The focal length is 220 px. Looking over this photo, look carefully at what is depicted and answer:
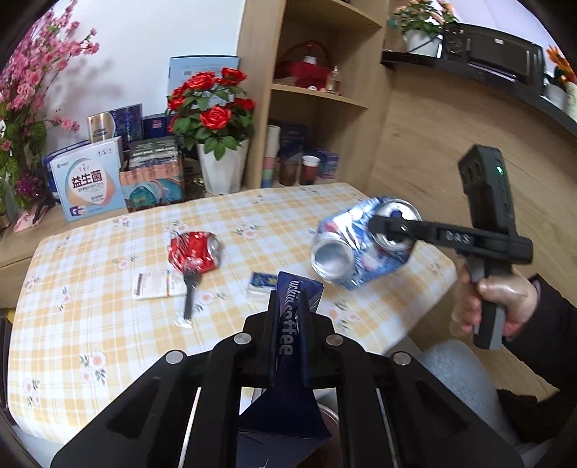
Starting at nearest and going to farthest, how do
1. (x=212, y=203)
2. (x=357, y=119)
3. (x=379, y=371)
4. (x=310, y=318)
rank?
(x=379, y=371)
(x=310, y=318)
(x=212, y=203)
(x=357, y=119)

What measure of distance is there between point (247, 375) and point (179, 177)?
0.65m

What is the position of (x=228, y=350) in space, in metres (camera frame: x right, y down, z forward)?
(-0.022, 0.041, 0.073)

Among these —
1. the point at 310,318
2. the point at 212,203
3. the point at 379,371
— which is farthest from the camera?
the point at 212,203

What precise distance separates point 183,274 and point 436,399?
16.53 inches

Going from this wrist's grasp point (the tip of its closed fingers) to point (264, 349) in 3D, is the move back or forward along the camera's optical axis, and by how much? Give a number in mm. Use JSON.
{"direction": "back", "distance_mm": 53}

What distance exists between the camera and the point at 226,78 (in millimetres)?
499

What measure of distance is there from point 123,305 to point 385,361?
0.43 m

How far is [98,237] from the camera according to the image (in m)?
0.44

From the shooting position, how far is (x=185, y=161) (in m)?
0.81

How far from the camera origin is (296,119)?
969 millimetres

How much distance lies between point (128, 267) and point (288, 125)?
2.866ft

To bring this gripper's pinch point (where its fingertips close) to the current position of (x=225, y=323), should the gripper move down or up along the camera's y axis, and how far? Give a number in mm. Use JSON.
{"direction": "down", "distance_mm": 104}

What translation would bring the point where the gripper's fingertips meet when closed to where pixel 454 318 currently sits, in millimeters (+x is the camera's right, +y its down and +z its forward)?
(198, 59, 65)

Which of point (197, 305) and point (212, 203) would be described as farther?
point (212, 203)

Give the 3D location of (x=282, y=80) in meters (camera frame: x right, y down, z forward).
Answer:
(-0.015, -0.495, 0.564)

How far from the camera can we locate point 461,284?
0.629 ft

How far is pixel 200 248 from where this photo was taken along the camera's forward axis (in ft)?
1.37

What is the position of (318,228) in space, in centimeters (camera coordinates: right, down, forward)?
(3.7, -1.3, 25.4)

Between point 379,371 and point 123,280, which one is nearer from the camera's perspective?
point 379,371

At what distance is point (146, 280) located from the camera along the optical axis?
359mm

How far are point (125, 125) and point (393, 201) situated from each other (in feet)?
2.70

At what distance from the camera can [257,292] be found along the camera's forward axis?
0.39 metres

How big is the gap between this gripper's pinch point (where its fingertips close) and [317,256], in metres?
0.12

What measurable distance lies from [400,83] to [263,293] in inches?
36.81

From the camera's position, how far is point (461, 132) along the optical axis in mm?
520

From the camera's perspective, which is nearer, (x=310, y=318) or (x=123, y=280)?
(x=310, y=318)
